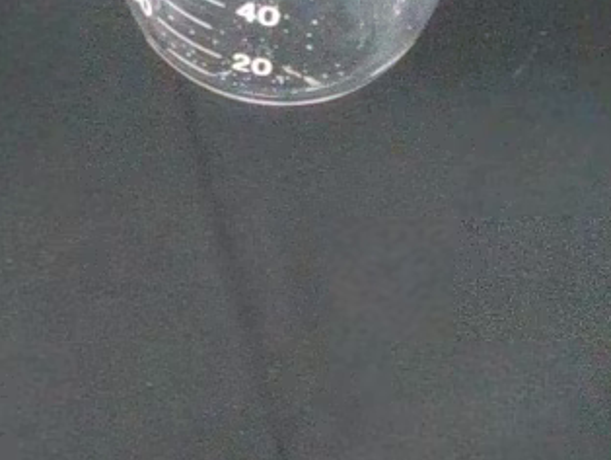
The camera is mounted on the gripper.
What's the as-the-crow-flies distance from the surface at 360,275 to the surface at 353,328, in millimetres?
17
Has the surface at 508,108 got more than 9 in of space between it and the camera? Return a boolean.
true
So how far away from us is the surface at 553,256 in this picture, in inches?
14.6
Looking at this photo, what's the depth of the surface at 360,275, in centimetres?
36.1
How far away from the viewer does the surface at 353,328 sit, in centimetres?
35.6
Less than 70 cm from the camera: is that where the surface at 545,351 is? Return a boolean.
true
